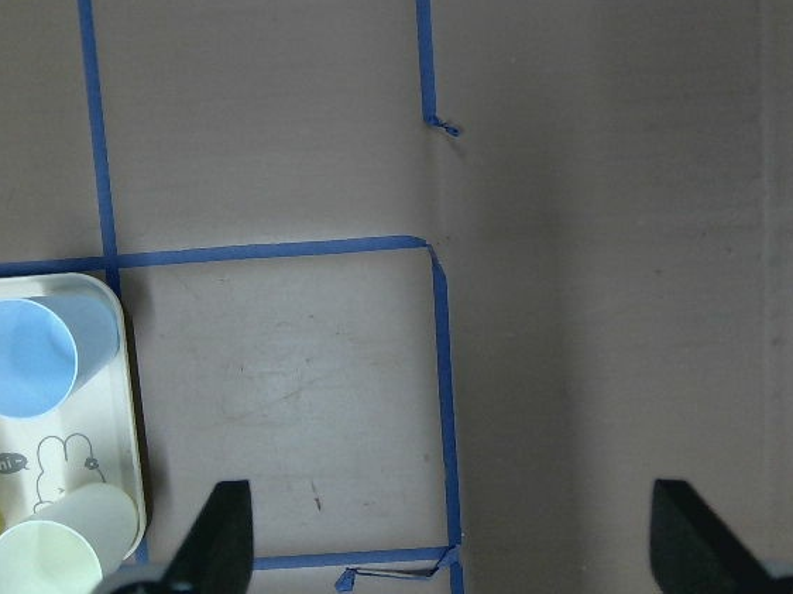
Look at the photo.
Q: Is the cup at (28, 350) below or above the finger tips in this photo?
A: Above.
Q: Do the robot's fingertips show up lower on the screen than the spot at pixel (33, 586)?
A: No.
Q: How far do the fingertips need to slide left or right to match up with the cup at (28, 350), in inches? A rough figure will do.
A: Left by 11 inches.
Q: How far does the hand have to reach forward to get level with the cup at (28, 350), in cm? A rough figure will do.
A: 30 centimetres.
